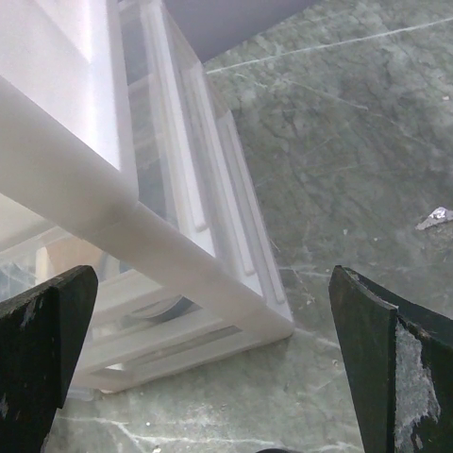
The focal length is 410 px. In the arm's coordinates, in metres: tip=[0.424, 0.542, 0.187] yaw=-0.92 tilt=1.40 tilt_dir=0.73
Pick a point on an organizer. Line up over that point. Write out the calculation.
Organizer: pixel (33, 155)
Going straight down, the gripper lands at: (315, 361)
Gap right in the image ≈ -0.018 m
Gap up in the image ≈ 0.008 m
Image right, in the arm's axes = (cos(yaw), sin(yaw)) = (cos(-0.92), sin(-0.92)) = (0.606, -0.796)
Image up, in the arm's axes = (-sin(yaw), cos(yaw)) = (0.796, 0.606)
Move = gap right × image right + gap up × image up = -0.018 × (0.606, -0.796) + 0.008 × (0.796, 0.606) = (-0.005, 0.019) m
Target = tip + move = (0.424, 0.542) + (-0.005, 0.019) = (0.419, 0.561) m
Distance to move = √((-0.005)² + 0.019²) = 0.01965 m
Lined up before the move (within 0.02 m)? 0.01965 < 0.02, so yes
